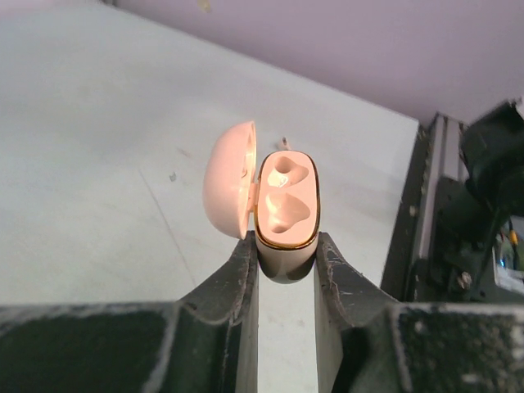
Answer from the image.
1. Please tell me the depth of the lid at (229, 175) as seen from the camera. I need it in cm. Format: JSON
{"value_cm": 11.2}
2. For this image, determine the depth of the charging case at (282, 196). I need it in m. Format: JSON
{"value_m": 0.125}
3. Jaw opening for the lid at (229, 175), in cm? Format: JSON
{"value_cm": 1.6}
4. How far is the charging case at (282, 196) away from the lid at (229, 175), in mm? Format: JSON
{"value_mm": 22}
